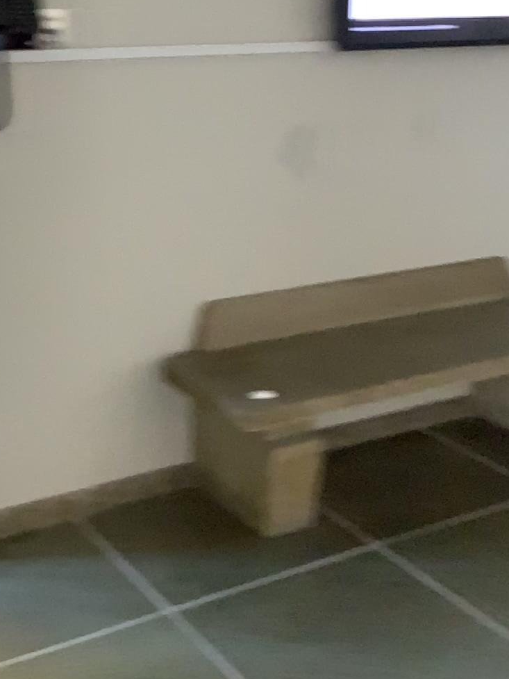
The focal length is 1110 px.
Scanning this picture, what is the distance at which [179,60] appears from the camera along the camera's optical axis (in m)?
3.30

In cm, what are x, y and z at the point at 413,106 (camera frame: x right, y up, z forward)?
(56, 81, 387)

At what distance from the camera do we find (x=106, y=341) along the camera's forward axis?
3437mm

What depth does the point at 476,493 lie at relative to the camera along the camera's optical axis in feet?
12.0

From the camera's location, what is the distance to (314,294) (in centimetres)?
382

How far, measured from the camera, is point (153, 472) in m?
3.62

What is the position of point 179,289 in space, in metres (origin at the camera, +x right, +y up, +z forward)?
(-0.24, 0.16, 3.54)

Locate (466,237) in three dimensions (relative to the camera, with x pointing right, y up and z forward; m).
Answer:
(0.78, 0.38, 4.17)

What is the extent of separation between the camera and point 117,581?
311 centimetres

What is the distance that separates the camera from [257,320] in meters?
3.67

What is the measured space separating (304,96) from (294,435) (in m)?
1.12

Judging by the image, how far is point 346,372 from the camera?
11.4 ft

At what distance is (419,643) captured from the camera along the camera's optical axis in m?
2.88
